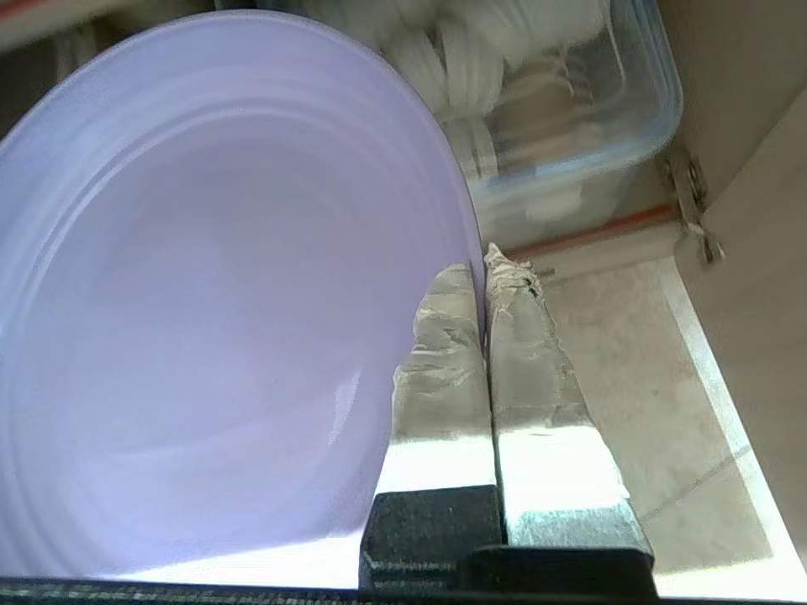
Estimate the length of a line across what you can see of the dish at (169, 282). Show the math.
Physical span: about 16.2 cm
Endpoints: (128, 40), (216, 556)
Span in pixels = sqrt((216 - 128)^2 + (556 - 40)^2) = 523 px
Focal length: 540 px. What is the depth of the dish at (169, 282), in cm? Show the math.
Depth = focal length * physical span / span in pixels = 540 * 16.2 / 523 = 16.7 cm
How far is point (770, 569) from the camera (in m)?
0.560
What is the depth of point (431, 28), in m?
0.436
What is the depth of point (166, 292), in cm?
18.3
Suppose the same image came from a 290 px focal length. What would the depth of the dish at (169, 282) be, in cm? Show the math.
Depth = focal length * physical span / span in pixels = 290 * 16.2 / 523 = 9.0 cm
